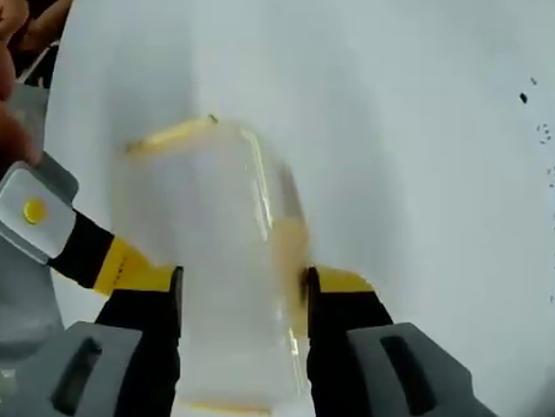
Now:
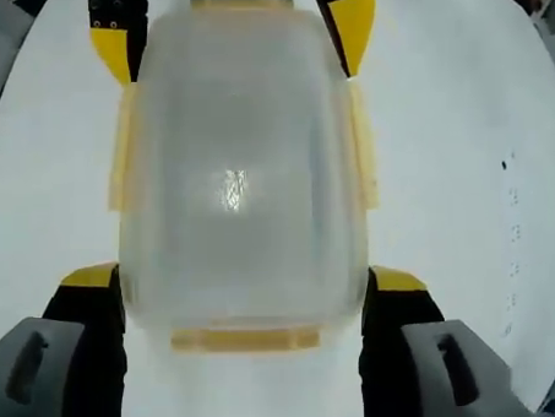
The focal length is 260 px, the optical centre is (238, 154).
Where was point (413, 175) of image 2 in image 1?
[403, 143]
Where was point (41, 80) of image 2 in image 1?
[68, 143]
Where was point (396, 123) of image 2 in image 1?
[373, 91]
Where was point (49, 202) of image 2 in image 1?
hidden
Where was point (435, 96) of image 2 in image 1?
[419, 44]
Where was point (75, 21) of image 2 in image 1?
[80, 85]
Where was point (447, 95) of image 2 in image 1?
[434, 37]
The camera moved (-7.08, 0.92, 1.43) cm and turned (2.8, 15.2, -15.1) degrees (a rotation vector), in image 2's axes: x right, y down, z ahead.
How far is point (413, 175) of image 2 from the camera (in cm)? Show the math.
In image 1: (403, 143)
Lens distortion: too large to triangulate
Depth by eye ≈ 17.7 cm
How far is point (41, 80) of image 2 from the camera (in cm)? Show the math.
In image 1: (68, 143)
Lens distortion: too large to triangulate
Depth by eye ≈ 20.8 cm
